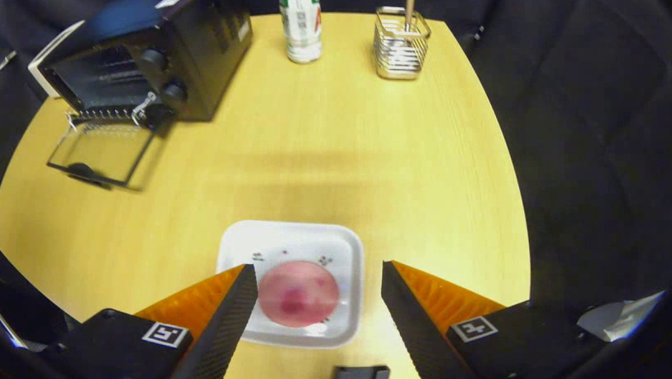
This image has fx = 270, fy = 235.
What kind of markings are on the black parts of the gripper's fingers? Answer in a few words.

Black-and-white square markers

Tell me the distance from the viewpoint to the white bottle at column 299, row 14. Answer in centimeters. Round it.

approx. 33 centimeters

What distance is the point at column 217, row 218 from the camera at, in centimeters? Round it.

approx. 30 centimeters

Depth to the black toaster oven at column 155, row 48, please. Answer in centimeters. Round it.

approx. 22 centimeters

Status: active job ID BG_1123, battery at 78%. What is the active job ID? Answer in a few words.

BG_1123

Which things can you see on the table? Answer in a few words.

Toaster oven, bottle, wire basket, plate with a round pink item

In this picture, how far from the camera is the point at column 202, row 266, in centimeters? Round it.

approx. 28 centimeters

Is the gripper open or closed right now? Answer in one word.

Open

